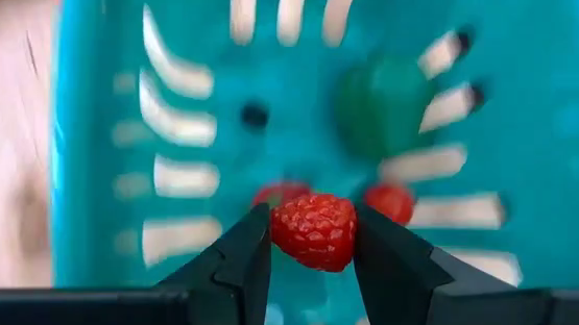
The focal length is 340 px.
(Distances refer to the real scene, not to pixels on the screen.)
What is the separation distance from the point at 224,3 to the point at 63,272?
0.504 ft

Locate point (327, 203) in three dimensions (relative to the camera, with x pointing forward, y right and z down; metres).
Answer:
(0.100, 0.011, 0.012)

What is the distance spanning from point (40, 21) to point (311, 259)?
186 millimetres

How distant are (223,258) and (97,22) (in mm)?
64

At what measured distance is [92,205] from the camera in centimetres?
7.5

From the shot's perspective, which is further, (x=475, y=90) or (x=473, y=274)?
(x=475, y=90)

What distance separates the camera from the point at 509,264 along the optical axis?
0.143 meters

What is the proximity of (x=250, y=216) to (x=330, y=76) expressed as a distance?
0.131 m

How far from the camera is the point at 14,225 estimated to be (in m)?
0.155

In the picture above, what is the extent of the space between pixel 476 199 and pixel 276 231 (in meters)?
0.111

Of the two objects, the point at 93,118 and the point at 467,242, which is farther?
the point at 467,242

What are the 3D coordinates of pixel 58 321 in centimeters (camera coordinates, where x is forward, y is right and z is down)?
(3.5, -2.4, 1.7)

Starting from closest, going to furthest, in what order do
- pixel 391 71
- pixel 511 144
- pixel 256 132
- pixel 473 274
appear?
pixel 473 274
pixel 511 144
pixel 391 71
pixel 256 132

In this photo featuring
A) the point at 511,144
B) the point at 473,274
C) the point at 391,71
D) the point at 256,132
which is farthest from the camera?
the point at 256,132

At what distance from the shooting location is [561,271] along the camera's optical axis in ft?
0.404

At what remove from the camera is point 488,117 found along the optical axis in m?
0.153

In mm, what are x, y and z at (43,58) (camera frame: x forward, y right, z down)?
(169, -126, -53)

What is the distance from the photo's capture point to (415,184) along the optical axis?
0.188 meters

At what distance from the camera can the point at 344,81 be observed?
185mm

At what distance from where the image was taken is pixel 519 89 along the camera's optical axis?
13.8cm

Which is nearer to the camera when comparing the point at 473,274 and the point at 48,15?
the point at 473,274

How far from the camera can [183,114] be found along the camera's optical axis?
0.583 feet

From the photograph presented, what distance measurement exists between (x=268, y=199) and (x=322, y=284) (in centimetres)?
5.6
